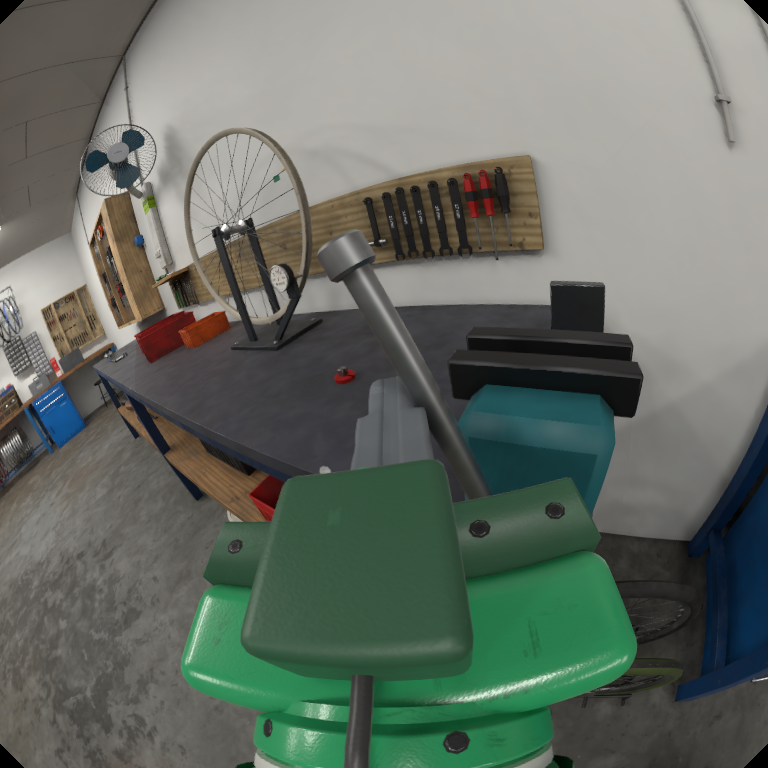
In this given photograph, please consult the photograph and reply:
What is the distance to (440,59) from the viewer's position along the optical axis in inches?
17.94

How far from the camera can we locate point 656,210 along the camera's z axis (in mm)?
425

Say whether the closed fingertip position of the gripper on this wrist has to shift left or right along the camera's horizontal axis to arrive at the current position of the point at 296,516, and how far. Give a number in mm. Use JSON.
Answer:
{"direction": "left", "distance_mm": 21}

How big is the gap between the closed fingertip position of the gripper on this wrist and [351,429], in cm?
29.1

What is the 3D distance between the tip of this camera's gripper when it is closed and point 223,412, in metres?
0.536

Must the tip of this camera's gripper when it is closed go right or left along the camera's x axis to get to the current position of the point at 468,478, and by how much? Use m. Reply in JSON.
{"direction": "right", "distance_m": 0.032}

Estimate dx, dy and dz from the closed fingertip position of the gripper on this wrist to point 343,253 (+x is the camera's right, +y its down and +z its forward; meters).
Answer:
(-0.020, -0.054, -0.054)

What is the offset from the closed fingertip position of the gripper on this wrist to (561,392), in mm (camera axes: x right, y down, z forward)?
(95, -4, 3)

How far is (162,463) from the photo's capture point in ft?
6.772

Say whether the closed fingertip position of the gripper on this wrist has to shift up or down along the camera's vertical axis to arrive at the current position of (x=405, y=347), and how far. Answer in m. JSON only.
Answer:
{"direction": "up", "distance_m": 0.022}

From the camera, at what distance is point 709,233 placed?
0.366 m

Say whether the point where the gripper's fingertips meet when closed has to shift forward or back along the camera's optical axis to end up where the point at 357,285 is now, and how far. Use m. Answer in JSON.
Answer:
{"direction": "back", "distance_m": 0.046}

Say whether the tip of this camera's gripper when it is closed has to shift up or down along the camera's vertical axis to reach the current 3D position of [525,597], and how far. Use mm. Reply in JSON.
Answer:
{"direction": "down", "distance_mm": 30}

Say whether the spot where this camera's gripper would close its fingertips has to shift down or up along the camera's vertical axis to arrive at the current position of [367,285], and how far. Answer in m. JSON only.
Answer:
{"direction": "up", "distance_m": 0.044}

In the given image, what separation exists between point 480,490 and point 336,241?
0.404ft

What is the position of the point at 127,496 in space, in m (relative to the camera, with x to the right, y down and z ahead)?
(-1.958, 0.859, 1.756)

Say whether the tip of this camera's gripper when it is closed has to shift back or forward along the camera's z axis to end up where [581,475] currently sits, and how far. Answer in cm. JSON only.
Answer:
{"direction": "back", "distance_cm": 1.9}

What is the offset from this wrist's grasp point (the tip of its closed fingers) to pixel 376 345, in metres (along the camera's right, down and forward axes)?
(-0.022, -0.093, 0.530)
